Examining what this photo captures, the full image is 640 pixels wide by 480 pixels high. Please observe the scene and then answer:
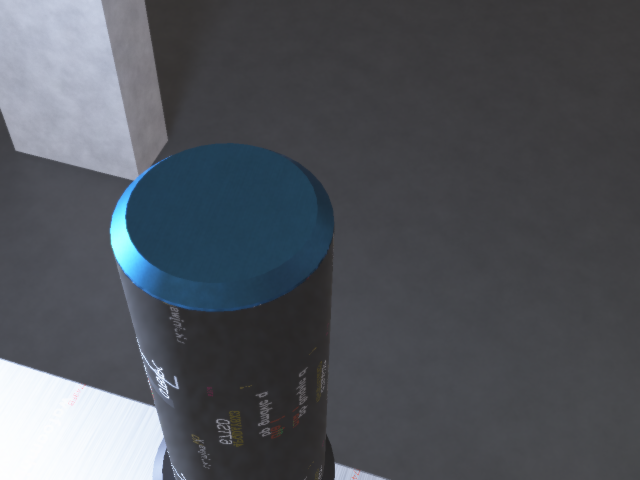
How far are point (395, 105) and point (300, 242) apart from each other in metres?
1.850

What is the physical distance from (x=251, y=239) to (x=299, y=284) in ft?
0.049

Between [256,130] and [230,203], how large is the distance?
175.8 cm

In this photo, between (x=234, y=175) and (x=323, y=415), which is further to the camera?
(x=323, y=415)

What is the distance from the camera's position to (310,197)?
19.4cm

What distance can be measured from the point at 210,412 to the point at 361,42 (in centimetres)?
203.8

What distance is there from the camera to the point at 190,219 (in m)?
0.189

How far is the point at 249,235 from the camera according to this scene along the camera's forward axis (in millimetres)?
186

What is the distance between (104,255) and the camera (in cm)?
166.9

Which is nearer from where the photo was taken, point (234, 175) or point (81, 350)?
point (234, 175)

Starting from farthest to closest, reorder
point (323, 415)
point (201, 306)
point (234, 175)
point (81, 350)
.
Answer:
point (81, 350), point (323, 415), point (234, 175), point (201, 306)

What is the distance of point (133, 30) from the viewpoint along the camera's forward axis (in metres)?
1.603

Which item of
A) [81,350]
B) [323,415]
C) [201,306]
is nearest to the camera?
[201,306]

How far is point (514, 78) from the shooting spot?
6.800 ft

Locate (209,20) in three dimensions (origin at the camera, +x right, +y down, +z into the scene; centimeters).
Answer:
(-30.1, -59.7, 222.1)

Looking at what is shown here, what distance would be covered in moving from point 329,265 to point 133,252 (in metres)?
0.046

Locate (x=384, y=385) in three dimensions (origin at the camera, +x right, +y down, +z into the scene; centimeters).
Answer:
(11.7, 26.3, 147.8)

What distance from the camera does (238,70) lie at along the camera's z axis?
6.817ft

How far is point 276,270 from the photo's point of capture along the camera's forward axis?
0.591 ft

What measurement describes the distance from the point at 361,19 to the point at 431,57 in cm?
24.4

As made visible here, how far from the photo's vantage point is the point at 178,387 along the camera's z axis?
0.208 meters

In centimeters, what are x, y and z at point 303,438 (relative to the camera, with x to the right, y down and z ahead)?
(-0.5, 5.8, 23.9)
